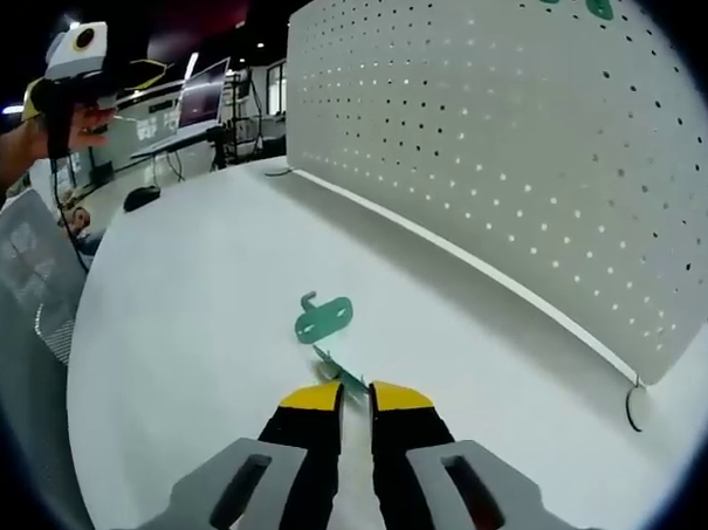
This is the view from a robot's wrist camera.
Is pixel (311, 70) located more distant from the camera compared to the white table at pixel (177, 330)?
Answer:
yep
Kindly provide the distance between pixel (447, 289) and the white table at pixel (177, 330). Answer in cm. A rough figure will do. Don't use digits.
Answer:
twenty-three centimetres
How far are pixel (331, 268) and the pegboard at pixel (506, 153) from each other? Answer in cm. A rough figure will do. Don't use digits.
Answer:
nineteen centimetres
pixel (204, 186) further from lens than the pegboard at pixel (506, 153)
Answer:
yep
